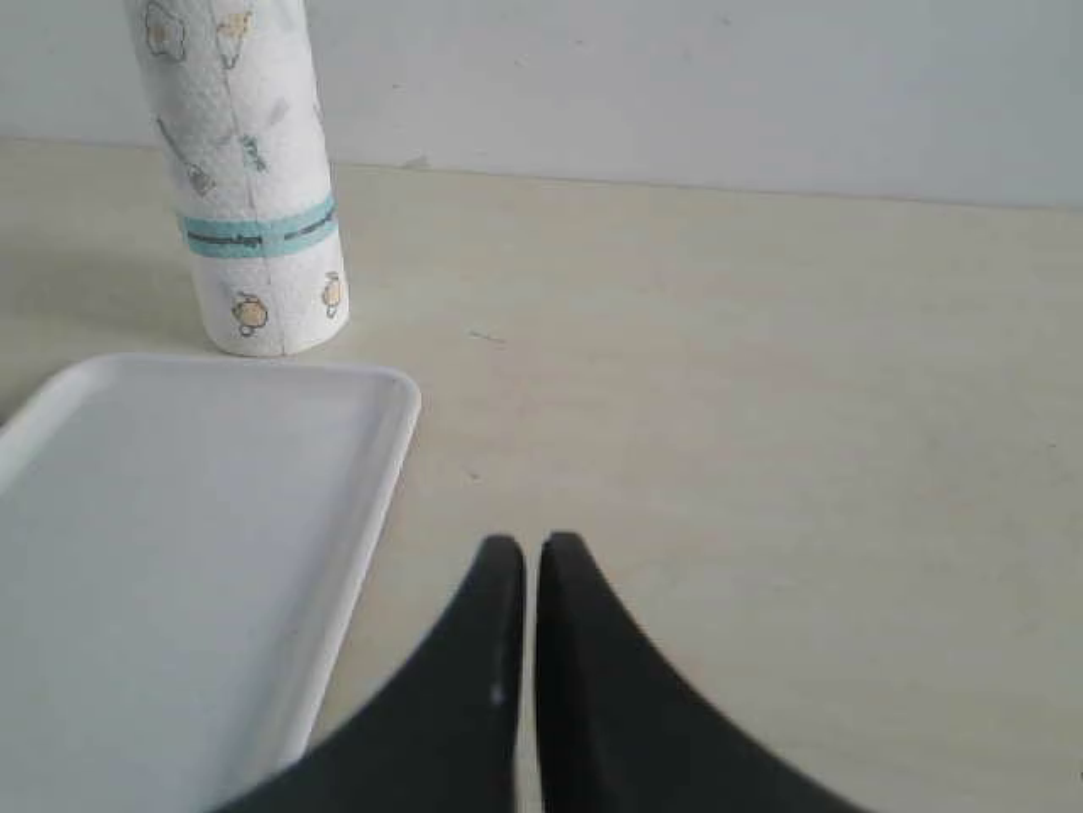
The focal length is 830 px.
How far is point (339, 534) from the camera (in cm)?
36.0
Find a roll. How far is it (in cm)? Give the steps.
Location: (244, 187)
Edges: (175, 183), (327, 158)
Apparent size = sqrt((327 - 175)^2 + (183 - 158)^2) = 154 px
Physical size ≈ 7.6 cm
Depth = focal length * physical size / apparent size = 830 * 7.6 / 154 = 41.0 cm
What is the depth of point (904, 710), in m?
0.291
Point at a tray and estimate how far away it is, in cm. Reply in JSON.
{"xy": [364, 459], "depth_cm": 39.8}
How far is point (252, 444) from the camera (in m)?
0.408
